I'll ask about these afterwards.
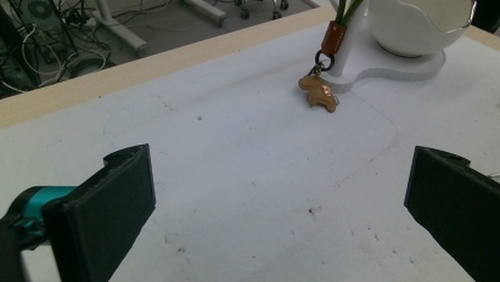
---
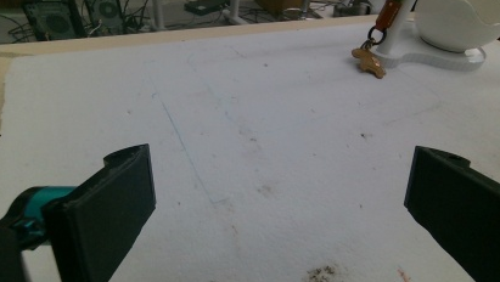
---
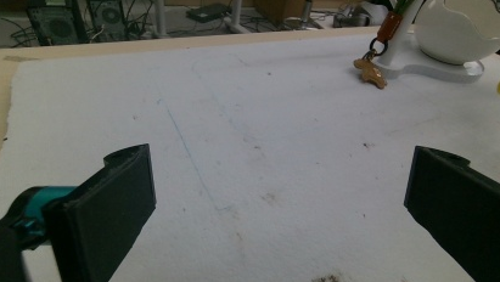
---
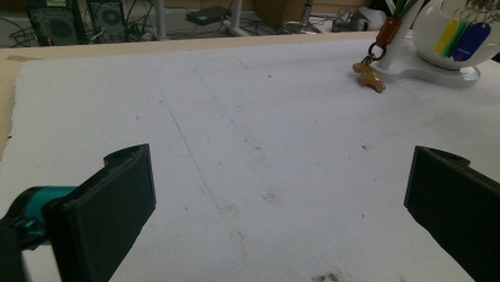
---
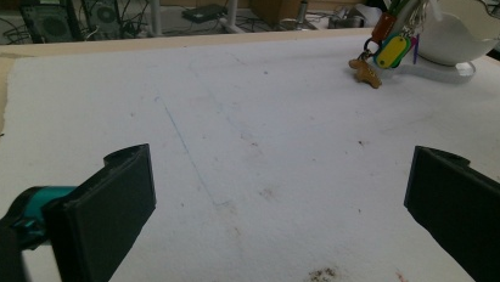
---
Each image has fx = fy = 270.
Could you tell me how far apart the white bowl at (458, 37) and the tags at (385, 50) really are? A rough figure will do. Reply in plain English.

About 0.13 meters apart.

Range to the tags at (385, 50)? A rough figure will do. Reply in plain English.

It's about 0.36 meters away.

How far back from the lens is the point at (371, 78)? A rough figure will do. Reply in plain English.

The depth is 0.37 meters.

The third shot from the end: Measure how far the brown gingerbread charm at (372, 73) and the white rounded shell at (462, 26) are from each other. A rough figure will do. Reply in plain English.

I'd say 0.16 meters.

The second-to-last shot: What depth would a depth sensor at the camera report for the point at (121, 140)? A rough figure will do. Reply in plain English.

0.23 meters, roughly.

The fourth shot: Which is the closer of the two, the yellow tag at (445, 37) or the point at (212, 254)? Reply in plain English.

That would be the point at (212, 254).

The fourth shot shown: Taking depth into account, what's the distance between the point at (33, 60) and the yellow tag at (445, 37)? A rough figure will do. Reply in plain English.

They're about 0.58 meters apart.

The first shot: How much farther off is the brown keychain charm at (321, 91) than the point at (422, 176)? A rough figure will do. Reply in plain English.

By about 0.24 meters.

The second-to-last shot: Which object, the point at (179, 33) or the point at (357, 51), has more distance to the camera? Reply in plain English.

The point at (179, 33) is the more distant one.

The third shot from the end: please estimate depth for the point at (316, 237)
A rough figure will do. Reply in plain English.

Estimated at 0.19 meters.

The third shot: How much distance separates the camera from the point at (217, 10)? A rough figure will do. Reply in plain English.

That's 2.17 meters.

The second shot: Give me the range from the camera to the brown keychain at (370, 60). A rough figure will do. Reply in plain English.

Close to 0.37 meters.

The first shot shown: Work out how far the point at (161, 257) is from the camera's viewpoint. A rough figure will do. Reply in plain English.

0.20 meters from the camera.

